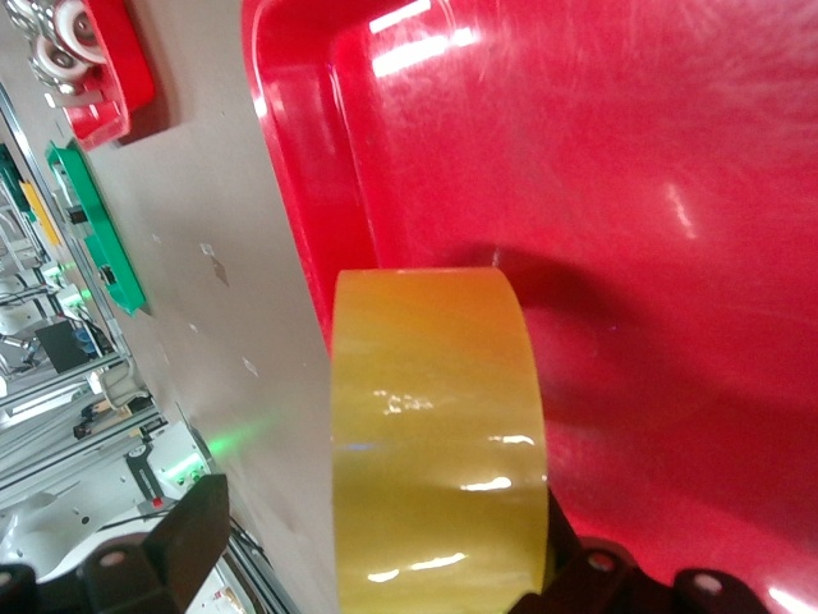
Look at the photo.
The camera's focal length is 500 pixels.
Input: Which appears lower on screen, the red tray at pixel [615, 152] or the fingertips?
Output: In the photo, the fingertips appear lower than the red tray at pixel [615, 152].
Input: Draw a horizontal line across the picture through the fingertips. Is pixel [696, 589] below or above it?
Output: Pixel [696, 589] appears below the fingertips in the picture.
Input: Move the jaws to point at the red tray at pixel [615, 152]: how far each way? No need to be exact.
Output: Needs 3 inches right and 4 inches up to point at the red tray at pixel [615, 152].
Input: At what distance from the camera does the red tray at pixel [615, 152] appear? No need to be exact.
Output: 5 inches, roughly.
